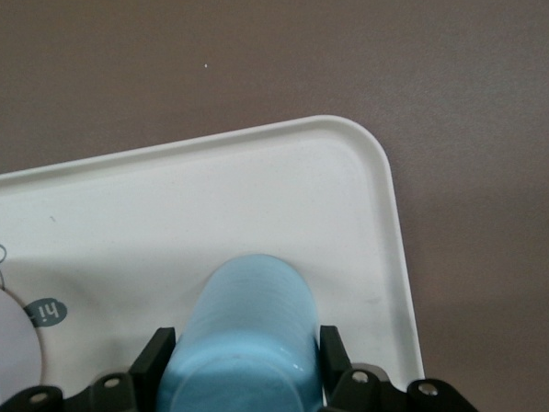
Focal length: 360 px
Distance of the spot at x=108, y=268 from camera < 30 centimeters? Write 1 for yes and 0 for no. 1
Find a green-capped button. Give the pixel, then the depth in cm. not in this picture
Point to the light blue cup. x=242, y=336
